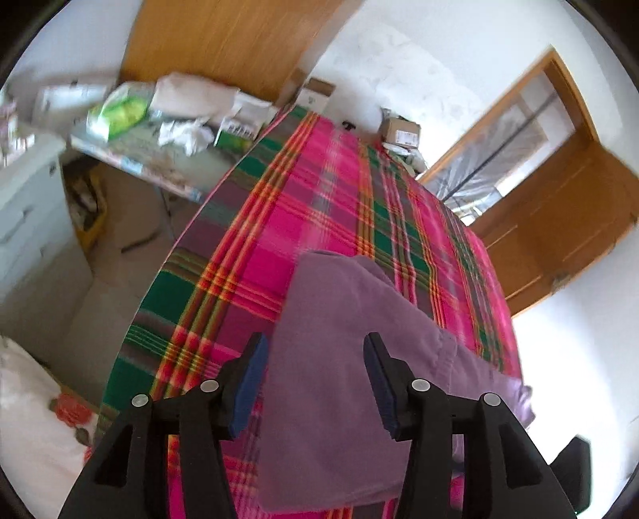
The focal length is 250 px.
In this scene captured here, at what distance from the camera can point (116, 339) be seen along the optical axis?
61.0cm

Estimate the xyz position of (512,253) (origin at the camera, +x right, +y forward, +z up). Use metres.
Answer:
(1.449, 1.408, 0.155)

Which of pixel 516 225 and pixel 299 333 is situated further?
pixel 516 225

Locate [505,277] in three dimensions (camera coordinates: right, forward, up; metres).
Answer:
(1.356, 1.405, -0.022)

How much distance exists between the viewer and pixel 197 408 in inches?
2.47

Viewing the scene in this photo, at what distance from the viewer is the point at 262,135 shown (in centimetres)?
34.4

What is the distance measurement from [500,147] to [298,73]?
1663 mm

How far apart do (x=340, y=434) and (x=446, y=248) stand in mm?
452

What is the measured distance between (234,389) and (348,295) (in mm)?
175

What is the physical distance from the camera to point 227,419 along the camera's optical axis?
2.50 inches

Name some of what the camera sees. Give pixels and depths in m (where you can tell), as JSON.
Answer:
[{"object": "cluttered table", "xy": [159, 132], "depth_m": 0.396}, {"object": "purple fleece garment", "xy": [340, 359], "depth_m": 0.199}, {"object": "white cabinet", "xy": [28, 223]}, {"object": "wooden door", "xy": [559, 223]}]

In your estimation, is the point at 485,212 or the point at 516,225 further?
the point at 485,212

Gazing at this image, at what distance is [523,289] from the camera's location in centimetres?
121.5

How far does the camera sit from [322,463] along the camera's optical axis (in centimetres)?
14.5

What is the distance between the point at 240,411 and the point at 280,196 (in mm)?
253

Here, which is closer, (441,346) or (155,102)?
(441,346)

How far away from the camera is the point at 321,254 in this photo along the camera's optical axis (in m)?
0.255

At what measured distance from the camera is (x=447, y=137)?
4.006 ft
